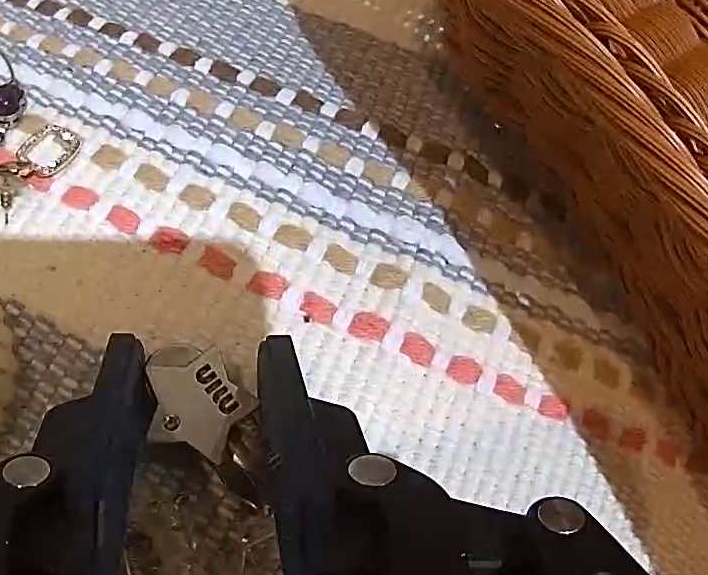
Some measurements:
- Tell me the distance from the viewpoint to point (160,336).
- Around 13.0 cm.
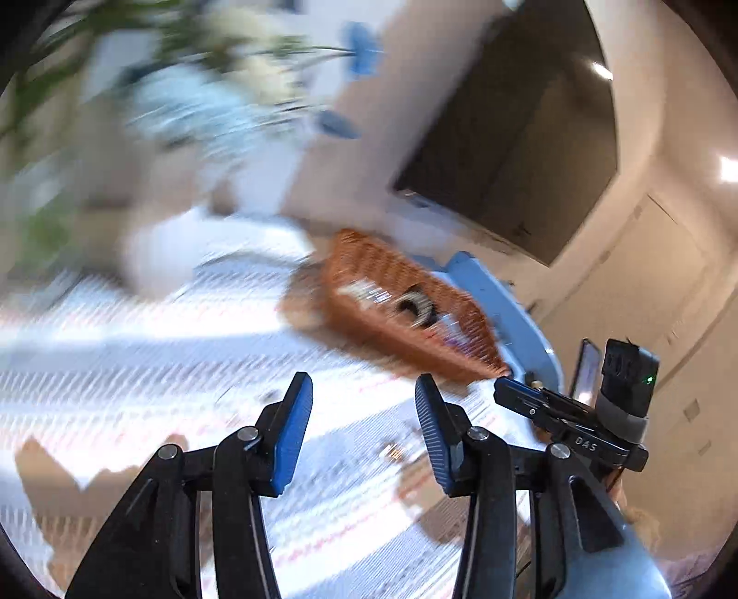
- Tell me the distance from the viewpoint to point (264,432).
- Around 7.8 cm.
